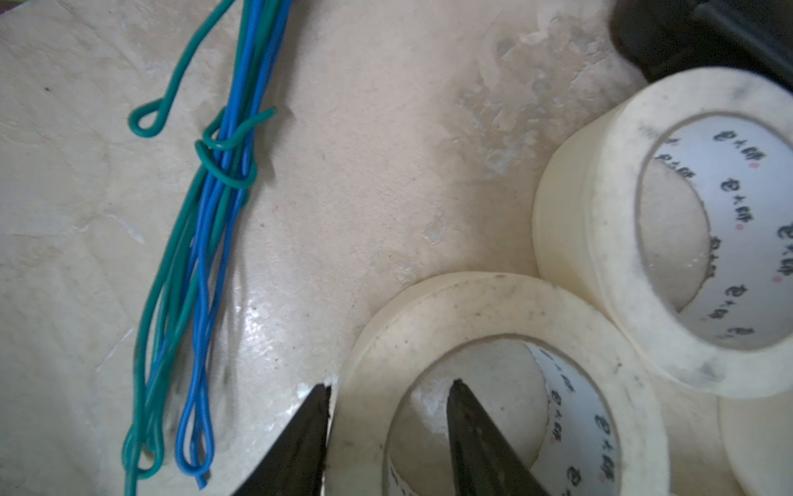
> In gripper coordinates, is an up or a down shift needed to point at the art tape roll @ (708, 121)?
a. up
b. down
a
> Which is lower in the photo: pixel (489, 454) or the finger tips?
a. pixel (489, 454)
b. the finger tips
a
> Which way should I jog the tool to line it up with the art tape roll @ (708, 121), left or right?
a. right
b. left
a
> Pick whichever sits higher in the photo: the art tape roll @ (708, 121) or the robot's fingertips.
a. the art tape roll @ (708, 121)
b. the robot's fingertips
a
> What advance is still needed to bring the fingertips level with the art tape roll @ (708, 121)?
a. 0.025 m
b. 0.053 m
b
